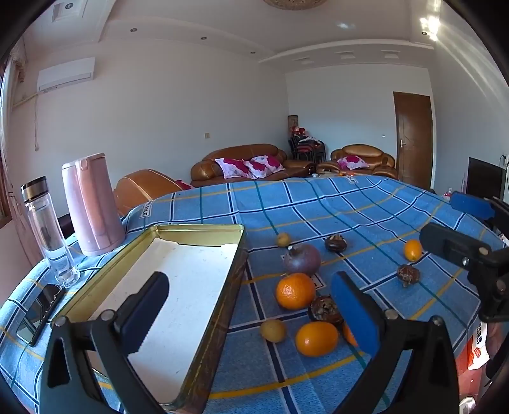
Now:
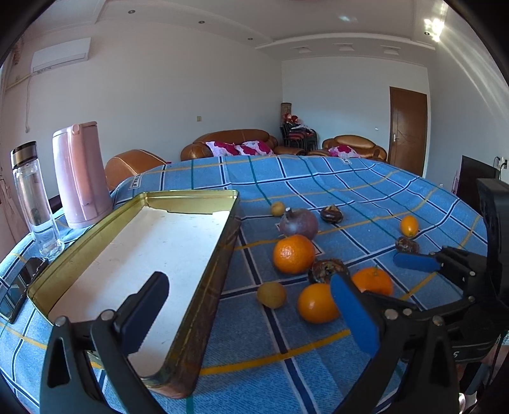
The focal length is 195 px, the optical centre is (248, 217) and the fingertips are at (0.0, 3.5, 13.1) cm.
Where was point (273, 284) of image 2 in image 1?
[274, 320]
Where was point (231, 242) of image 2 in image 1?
[238, 276]
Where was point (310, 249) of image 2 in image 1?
[310, 287]
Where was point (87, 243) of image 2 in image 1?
[103, 277]
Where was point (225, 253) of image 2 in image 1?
[232, 289]
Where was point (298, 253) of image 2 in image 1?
[298, 292]
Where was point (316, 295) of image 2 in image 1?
[313, 332]
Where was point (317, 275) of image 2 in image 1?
[316, 312]
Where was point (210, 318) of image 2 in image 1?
[218, 351]
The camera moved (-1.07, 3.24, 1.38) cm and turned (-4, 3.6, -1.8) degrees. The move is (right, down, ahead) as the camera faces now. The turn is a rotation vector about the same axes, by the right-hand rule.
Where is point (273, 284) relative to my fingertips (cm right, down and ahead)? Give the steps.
Same point in image 1: (274, 320)
Lens distortion: too large to triangulate
Estimated depth ≈ 16.9 cm
Right of the camera ≈ 2.2 cm
Down from the camera ≈ 6.0 cm
From the fingertips = (right, down, depth) − fingertips = (2.2, 6.0, 16.9) − (0.0, 3.5, 13.1) = (2.2, 2.5, 3.8) cm
Between the fingers? no
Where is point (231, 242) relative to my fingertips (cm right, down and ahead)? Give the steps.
Same point in image 1: (238, 276)
Lens distortion: too large to triangulate
Estimated depth ≈ 23.5 cm
Right of the camera = (x − centre x) × depth / focal length = (231 − 248) × 23.5 / 195 = -2.0 cm
Down from the camera = (y − centre y) × depth / focal length = (242 − 217) × 23.5 / 195 = 3.0 cm
From the fingertips = (right, down, depth) − fingertips = (-2.0, 3.0, 23.5) − (0.0, 3.5, 13.1) = (-2.0, -0.5, 10.4) cm
Between the fingers? no
